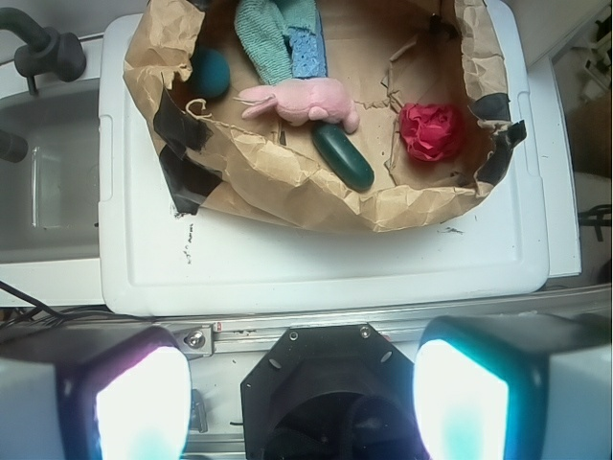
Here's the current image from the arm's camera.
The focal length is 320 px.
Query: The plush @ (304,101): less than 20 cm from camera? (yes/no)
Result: No.
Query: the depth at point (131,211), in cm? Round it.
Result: About 29 cm.
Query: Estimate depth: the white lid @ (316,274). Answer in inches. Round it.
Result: About 11 in.
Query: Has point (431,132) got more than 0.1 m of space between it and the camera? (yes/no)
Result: Yes.
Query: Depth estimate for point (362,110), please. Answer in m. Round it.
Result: About 0.29 m.
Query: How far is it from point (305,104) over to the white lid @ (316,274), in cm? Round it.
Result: About 14 cm.
